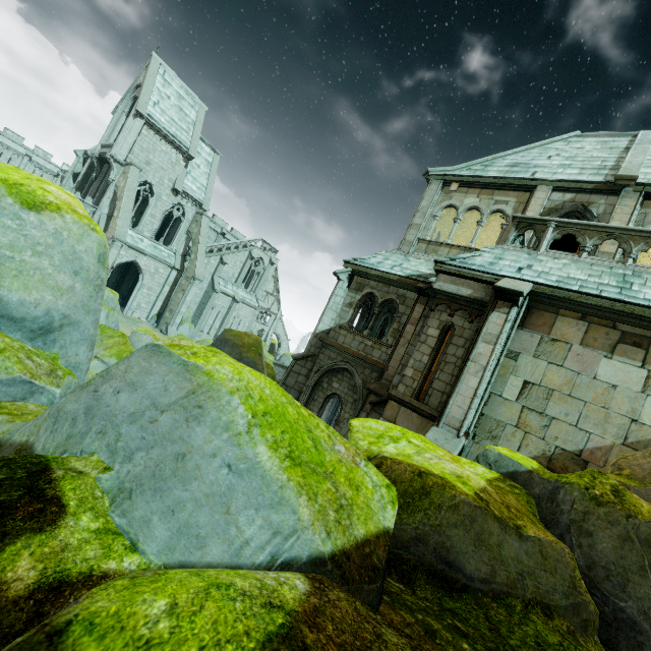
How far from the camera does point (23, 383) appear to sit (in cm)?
278

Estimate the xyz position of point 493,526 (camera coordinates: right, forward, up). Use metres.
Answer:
(1.48, 2.85, -1.76)

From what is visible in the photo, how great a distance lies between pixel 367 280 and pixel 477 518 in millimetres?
11968

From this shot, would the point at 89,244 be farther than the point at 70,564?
Yes

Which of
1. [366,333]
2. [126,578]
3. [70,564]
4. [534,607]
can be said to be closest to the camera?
[126,578]

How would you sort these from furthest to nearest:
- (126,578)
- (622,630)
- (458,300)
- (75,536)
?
(458,300) > (622,630) > (75,536) > (126,578)

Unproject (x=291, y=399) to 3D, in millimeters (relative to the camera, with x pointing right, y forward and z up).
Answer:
(-272, 2602, -589)

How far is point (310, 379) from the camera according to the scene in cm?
1420

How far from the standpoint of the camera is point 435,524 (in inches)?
106

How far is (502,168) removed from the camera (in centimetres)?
1473

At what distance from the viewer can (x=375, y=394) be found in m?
11.9

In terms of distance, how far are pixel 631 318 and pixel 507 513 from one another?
7.11 metres

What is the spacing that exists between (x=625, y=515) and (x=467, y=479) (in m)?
2.26

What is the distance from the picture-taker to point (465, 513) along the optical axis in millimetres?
2785

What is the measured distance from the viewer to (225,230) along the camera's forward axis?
38.2 meters

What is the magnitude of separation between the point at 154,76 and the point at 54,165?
36.2 meters

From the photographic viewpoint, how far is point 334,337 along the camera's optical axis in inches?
560

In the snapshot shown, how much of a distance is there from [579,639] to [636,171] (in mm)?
14850

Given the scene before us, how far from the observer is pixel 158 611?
31.7 inches

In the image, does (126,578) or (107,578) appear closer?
(126,578)

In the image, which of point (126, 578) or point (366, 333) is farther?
point (366, 333)

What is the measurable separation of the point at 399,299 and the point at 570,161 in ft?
31.9

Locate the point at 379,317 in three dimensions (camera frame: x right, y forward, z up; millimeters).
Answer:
(2881, 17234, 404)
